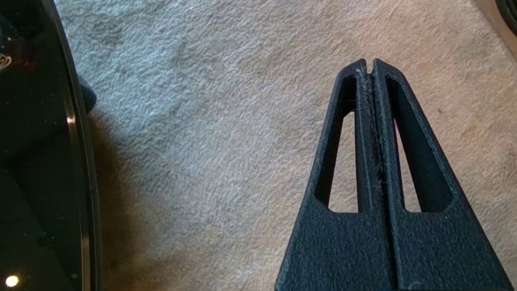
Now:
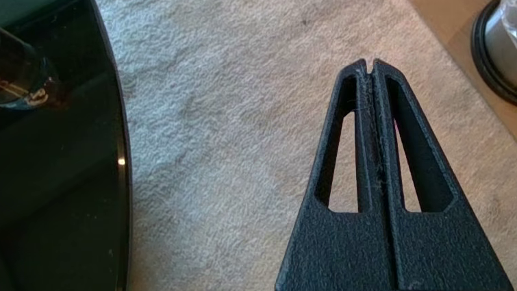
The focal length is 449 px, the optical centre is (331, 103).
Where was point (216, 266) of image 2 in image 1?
[217, 221]
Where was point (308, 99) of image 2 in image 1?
[311, 45]
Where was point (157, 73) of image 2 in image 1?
[145, 16]
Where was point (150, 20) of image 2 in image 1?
out of view
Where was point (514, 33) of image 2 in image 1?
out of view
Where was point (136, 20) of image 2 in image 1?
out of view
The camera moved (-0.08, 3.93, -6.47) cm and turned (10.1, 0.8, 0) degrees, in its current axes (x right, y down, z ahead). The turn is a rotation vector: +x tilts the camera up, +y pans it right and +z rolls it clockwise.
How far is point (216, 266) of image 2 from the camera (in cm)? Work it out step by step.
In image 1: (217, 221)
Lens distortion: small
With the camera's turn undone = (217, 221) rotated by (-10.1, -0.8, 0) degrees = (203, 311)
Shift in y = 311 - 266 = 45 px
Pixels from centre = 311 - 103 = 208 px
Depth = (focal length * move down - pixels from centre * move ahead) / shift = (449 * 3.93 - 208 * (-6.47)) / 45 = (1764.57 - (-1345.76)) / 45 = 3110.33 / 45 = 69.1 cm
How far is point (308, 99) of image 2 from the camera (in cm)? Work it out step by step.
In image 1: (311, 45)
Lens distortion: small
With the camera's turn undone = (311, 45) rotated by (-10.1, -0.8, 0) degrees = (305, 124)
Shift in y = 124 - 99 = 25 px
Pixels from centre = 124 - 103 = 21 px
Depth = (focal length * move down - pixels from centre * move ahead) / shift = (449 * 3.93 - 21 * (-6.47)) / 25 = (1764.57 - (-135.87)) / 25 = 1900.44 / 25 = 76.0 cm
